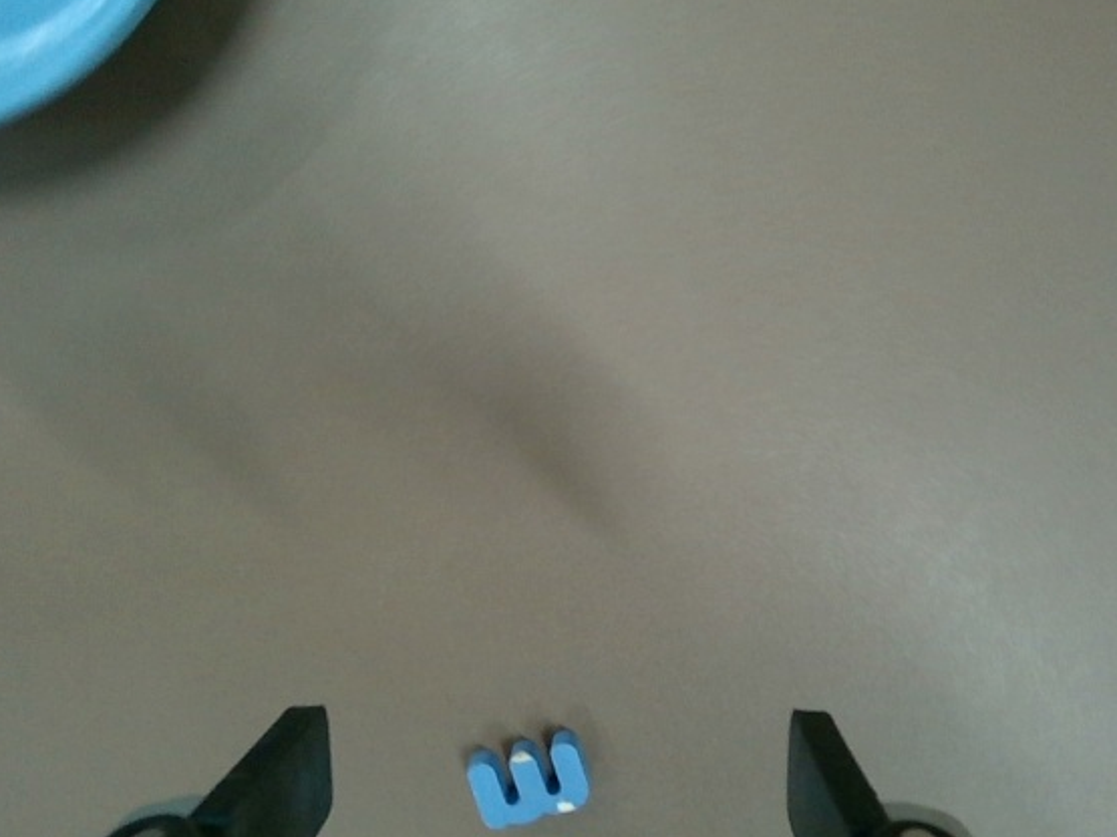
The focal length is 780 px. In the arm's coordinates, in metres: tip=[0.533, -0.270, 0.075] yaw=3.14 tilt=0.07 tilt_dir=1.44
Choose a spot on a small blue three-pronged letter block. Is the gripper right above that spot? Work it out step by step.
Small blue three-pronged letter block: at (542, 791)
Where the gripper would land: (577, 617)
Gap right in the image ≈ -0.013 m
Gap up in the image ≈ -0.056 m
Image right, in the arm's axes = (cos(yaw), sin(yaw)) = (cos(3.14), sin(3.14)) = (-1.000, 0.002)
Image up, in the arm's axes = (-sin(yaw), cos(yaw)) = (-0.002, -1.000)
Move = gap right × image right + gap up × image up = -0.013 × (-1.000, 0.002) + (-0.056) × (-0.002, -1.000) = (0.013, 0.056) m
Target = tip + move = (0.533, -0.270) + (0.013, 0.056) = (0.546, -0.214) m
Length of the move = √(0.013² + 0.056²) = 0.057 m
Lined up (within 0.02 m)? 0.057 ≥ 0.02, so no
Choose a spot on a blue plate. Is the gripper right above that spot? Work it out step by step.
Blue plate: at (35, 27)
Where the gripper would land: (577, 617)
Gap right in the image ≈ -0.142 m
Gap up in the image ≈ 0.172 m
Image right, in the arm's axes = (cos(yaw), sin(yaw)) = (cos(3.14), sin(3.14)) = (-1.000, 0.002)
Image up, in the arm's axes = (-sin(yaw), cos(yaw)) = (-0.002, -1.000)
Move = gap right × image right + gap up × image up = -0.142 × (-1.000, 0.002) + 0.172 × (-0.002, -1.000) = (0.142, -0.172) m
Target = tip + move = (0.533, -0.270) + (0.142, -0.172) = (0.675, -0.442) m
Length of the move = √(0.142² + (-0.172)²) = 0.223 m
Lined up (within 0.02 m)? 0.223 ≥ 0.02, so no
